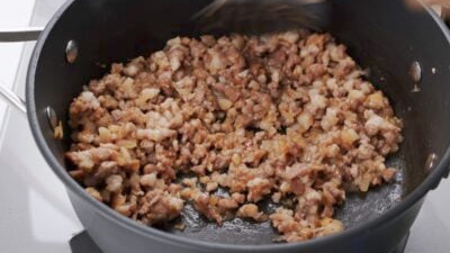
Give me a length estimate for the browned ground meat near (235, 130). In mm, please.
215
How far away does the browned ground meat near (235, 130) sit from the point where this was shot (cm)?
69.1
